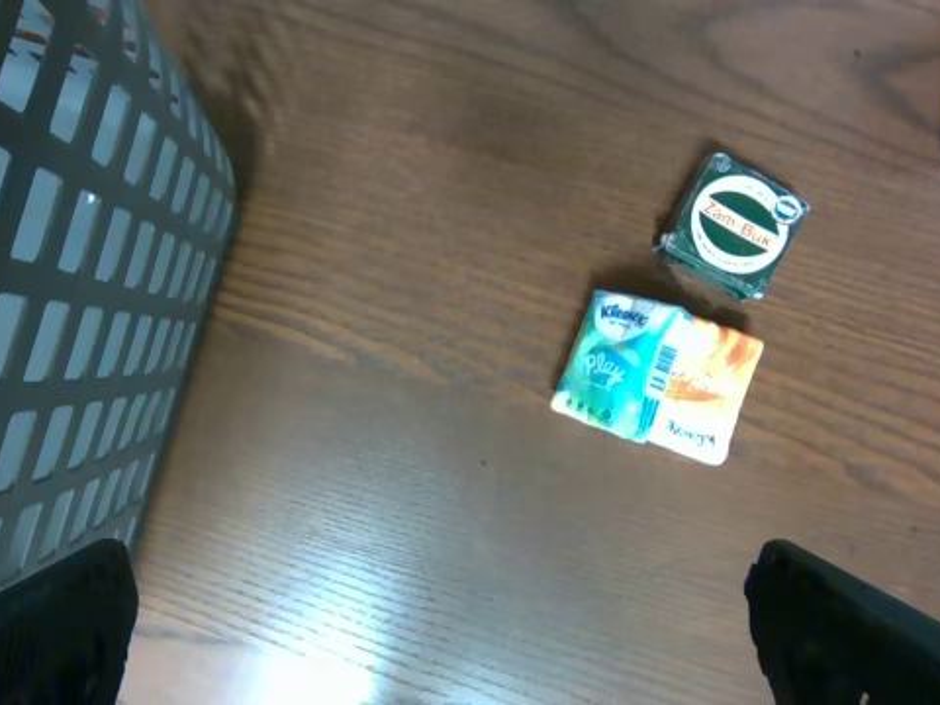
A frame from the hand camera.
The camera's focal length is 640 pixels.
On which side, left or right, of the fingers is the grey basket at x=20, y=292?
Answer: Left
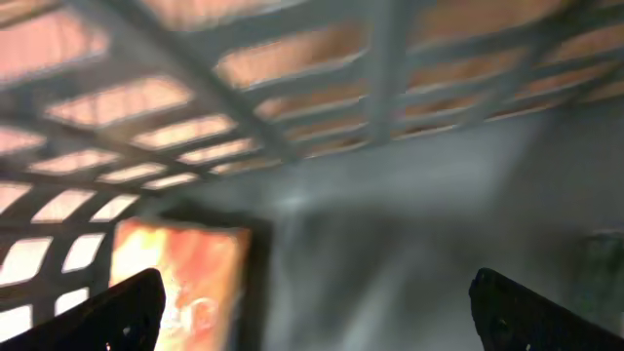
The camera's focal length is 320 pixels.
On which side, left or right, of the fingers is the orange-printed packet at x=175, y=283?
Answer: Left
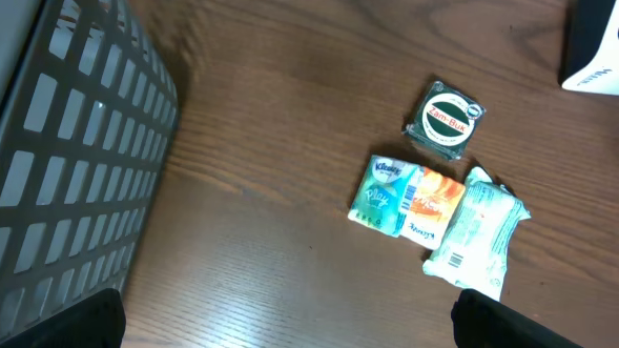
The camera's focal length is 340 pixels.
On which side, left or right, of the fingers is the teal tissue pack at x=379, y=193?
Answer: Right
